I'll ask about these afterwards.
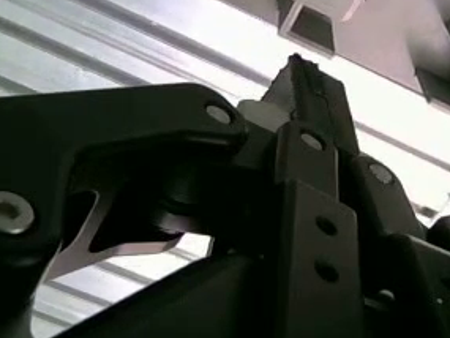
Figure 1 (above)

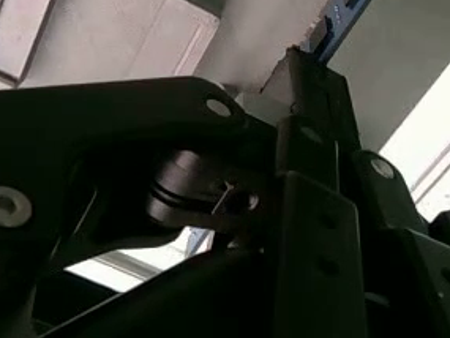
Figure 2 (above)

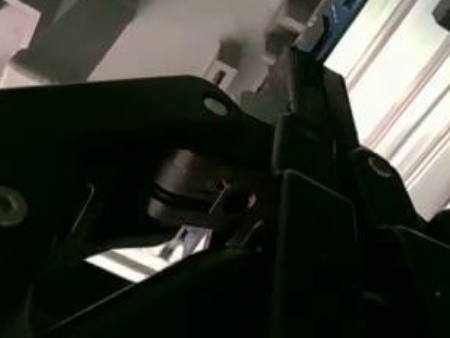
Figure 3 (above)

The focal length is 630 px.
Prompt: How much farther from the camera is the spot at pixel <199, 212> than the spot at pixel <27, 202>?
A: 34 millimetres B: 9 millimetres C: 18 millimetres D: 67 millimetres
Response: A

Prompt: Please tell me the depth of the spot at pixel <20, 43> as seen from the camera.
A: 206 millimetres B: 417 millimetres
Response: B

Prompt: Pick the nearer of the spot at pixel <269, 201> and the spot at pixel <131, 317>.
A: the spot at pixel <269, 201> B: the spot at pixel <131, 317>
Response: B

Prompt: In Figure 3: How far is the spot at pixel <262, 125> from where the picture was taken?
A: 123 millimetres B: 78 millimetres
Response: A

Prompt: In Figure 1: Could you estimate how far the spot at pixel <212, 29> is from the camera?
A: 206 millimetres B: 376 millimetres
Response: B

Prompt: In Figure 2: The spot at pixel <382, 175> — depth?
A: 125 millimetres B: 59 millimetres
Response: A

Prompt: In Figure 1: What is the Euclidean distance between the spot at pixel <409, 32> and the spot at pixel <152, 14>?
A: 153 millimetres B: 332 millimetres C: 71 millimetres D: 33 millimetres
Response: A

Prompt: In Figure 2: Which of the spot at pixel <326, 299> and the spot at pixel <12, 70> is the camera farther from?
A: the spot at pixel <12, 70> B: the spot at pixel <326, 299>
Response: A

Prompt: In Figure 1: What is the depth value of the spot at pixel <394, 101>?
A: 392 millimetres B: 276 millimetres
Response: A

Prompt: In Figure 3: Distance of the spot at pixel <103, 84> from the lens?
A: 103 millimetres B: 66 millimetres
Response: A

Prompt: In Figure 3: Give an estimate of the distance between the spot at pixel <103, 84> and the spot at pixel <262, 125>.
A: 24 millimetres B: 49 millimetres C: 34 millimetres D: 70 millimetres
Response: C

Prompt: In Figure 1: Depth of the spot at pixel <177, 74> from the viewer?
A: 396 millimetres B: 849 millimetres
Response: A

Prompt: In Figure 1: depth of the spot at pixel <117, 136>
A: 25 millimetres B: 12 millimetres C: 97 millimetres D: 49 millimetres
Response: C

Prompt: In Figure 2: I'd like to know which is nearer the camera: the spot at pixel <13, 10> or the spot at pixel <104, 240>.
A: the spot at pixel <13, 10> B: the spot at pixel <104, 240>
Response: B

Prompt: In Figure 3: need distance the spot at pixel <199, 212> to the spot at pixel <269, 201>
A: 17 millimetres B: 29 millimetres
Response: A

